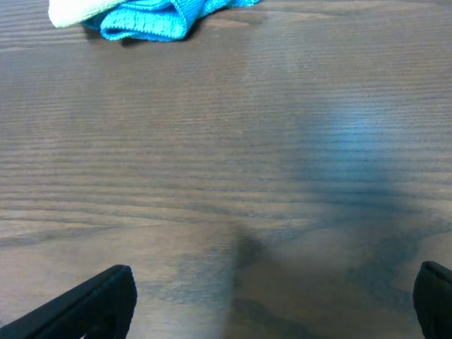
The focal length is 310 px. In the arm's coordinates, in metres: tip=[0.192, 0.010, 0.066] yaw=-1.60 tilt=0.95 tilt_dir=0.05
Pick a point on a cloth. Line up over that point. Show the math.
Cloth: pixel (156, 20)
Where the gripper would land: (281, 301)
Error right in the image ≈ -0.101 m
Error up in the image ≈ 0.216 m
Image right, in the arm's axes = (cos(yaw), sin(yaw)) = (cos(-1.60), sin(-1.60)) = (-0.029, -1.000)
Image up, in the arm's axes = (-sin(yaw), cos(yaw)) = (1.000, -0.029)
Move = error right × image right + error up × image up = -0.101 × (-0.029, -1.000) + 0.216 × (1.000, -0.029) = (0.219, 0.095) m
Goal = tip + move = (0.192, 0.010) + (0.219, 0.095) = (0.411, 0.105) m
Distance to move = √(0.219² + 0.095²) = 0.239 m
Lined up already (within 0.02 m)? 0.239 ≥ 0.02, so no
